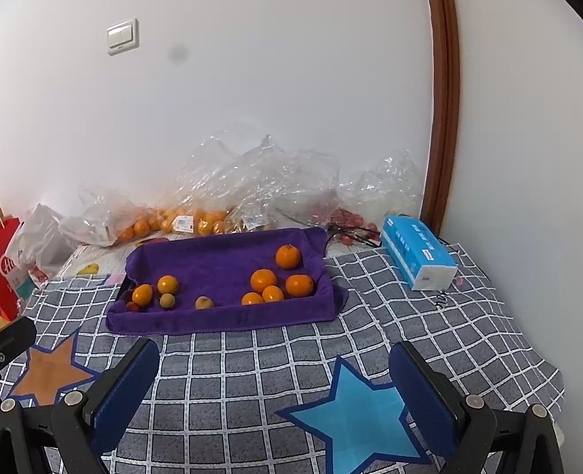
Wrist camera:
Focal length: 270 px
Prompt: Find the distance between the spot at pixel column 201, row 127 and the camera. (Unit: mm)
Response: 585 mm

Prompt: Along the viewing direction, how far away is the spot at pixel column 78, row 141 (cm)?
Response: 53.5 cm

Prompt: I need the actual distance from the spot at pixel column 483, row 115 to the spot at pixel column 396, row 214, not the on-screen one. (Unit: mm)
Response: 346 mm

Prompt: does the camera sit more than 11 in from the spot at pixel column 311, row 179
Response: yes

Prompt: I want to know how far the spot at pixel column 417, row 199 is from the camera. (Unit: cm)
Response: 72.1 cm

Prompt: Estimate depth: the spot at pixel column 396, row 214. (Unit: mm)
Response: 646 mm

